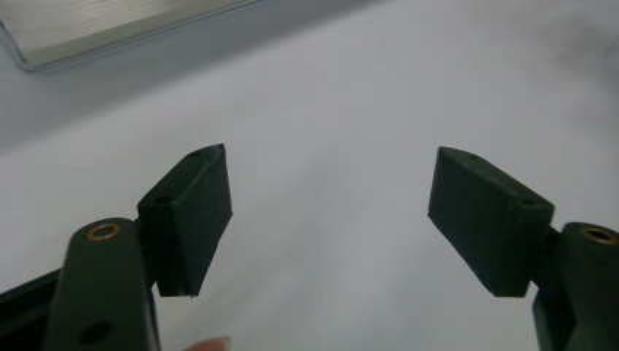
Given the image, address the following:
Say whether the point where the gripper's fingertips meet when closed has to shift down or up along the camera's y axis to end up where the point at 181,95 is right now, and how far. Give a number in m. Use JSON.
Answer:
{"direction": "up", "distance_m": 0.052}

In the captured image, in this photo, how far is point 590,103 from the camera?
276mm

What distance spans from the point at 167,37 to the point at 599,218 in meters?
0.320

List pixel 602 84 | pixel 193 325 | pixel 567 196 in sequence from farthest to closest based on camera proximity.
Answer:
1. pixel 602 84
2. pixel 567 196
3. pixel 193 325

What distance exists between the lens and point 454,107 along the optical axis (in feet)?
0.788

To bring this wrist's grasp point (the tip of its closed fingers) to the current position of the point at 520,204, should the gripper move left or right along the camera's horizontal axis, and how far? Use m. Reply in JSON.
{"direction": "right", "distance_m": 0.039}

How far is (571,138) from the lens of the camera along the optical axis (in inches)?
9.81

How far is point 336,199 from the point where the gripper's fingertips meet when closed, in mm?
72

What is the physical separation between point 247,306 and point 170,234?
0.085 meters

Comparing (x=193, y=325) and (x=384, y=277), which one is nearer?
(x=193, y=325)

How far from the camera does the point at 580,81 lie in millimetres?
290

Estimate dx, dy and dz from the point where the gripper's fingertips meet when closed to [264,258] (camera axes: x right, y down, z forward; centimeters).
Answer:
(-3.2, 3.9, 4.6)

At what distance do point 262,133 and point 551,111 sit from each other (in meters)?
0.240

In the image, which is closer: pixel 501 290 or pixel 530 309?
pixel 501 290

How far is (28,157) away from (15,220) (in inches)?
1.36

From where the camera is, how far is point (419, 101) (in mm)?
236

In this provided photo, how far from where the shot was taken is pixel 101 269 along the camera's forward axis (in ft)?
0.199

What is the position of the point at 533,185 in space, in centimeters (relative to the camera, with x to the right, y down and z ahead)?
(15.4, 0.6, 21.7)

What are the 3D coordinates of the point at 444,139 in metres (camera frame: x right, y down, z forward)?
(0.095, -0.025, 0.222)

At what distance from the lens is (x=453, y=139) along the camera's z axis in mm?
223

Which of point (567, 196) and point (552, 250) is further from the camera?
point (567, 196)

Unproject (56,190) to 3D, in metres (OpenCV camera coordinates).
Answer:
(-0.124, 0.007, 0.154)

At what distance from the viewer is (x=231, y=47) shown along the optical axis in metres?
0.225

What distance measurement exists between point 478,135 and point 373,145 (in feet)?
0.281

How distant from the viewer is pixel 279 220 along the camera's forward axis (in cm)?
16.9

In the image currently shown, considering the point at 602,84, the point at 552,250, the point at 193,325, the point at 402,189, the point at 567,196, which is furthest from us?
the point at 602,84

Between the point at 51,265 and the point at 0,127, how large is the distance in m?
0.085
